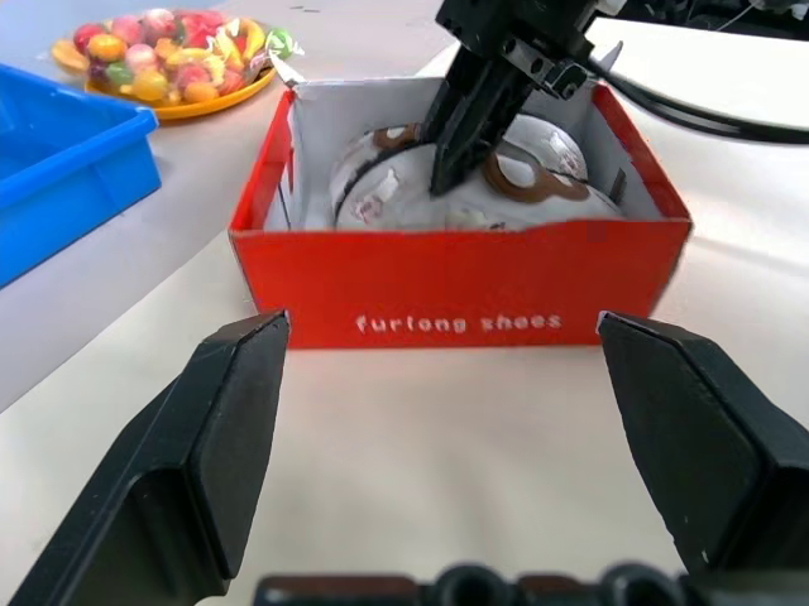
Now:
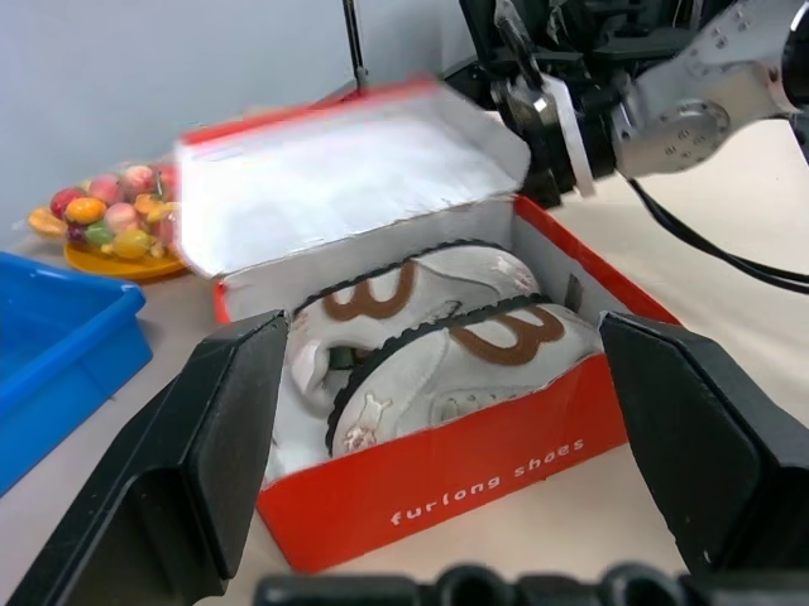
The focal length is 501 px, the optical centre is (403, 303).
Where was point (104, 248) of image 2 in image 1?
[123, 88]
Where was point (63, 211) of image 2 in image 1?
[86, 45]
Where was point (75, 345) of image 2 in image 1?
[87, 151]
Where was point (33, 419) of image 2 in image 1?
[46, 215]
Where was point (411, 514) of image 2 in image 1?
[377, 319]
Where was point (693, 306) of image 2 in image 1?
[687, 196]
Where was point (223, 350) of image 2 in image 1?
on the gripper
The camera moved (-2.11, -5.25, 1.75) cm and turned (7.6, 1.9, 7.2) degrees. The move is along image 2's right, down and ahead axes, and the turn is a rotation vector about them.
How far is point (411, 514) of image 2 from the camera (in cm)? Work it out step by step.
Match in image 1: (377, 319)
Lens distortion: small
With the camera's turn undone = (377, 319) rotated by (-7.6, -1.9, -7.2) degrees = (366, 390)
Shift in y = 390 - 514 = -124 px
Pixels from centre = 390 - 303 = 87 px
Depth = (focal length * move down - pixels from centre * move ahead) / shift = (501 * (-5.25) - 87 * 1.75) / (-124) = (-2630.25 - 152.25) / (-124) = -2782.5 / (-124) = 22.4 cm
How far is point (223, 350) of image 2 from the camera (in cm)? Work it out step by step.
Match in image 1: it moves with the camera, so can't triangulate
Estimated depth ~ 7.6 cm
